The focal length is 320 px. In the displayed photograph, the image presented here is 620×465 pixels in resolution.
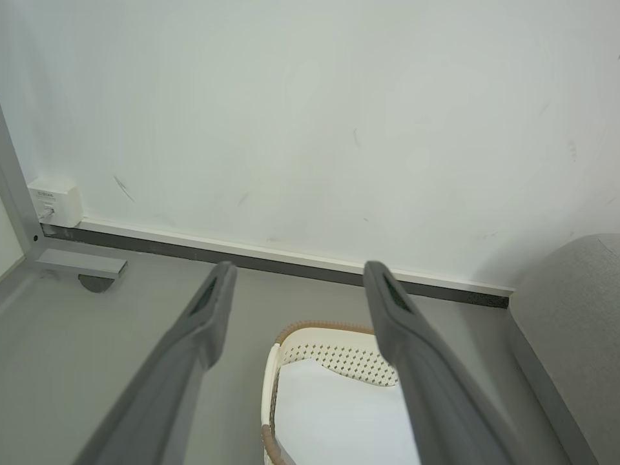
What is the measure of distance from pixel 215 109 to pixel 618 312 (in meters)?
0.755

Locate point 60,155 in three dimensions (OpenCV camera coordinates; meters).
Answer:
(-0.527, -0.165, 0.631)

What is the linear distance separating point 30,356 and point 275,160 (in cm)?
57.6

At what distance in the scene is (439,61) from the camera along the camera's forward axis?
554mm

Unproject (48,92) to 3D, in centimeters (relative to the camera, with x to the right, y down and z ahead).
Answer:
(-49.6, -26.7, 56.3)

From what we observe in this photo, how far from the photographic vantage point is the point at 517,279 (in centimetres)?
83.3

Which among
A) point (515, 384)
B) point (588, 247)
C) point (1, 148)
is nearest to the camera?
point (1, 148)

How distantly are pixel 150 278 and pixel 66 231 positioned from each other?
24.6 centimetres

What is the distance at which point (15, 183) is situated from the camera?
50.3 centimetres

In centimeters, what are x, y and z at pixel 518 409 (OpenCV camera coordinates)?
(42.3, 35.9, 62.9)

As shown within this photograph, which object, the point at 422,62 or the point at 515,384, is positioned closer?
the point at 422,62

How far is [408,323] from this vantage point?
0.258 ft

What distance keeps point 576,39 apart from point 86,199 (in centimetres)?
100.0

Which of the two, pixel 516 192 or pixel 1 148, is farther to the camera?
pixel 516 192

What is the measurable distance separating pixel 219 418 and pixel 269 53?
0.618 metres

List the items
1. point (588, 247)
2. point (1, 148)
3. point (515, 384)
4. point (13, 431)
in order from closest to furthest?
point (13, 431)
point (1, 148)
point (588, 247)
point (515, 384)

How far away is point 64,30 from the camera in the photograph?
0.510 m

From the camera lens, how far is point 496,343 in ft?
2.523

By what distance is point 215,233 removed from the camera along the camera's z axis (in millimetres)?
746

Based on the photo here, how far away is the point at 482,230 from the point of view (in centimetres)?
74.8

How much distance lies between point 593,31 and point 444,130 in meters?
0.269

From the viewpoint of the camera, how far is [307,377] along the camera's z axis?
1.707 ft
